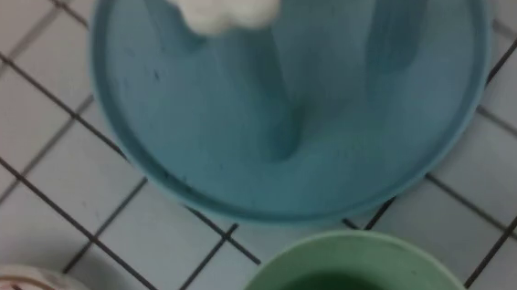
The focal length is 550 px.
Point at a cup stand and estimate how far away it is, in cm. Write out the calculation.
Location: (353, 162)
Edges: (100, 106), (476, 106)
Size in the image = 476 - 100 = 376 px
Actual size ~ 17.9 cm
Depth = focal length * actual size / size in the image = 550 * 17.9 / 376 = 26.2 cm
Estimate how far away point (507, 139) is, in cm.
26.3
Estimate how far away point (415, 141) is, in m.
0.26
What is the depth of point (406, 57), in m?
0.26
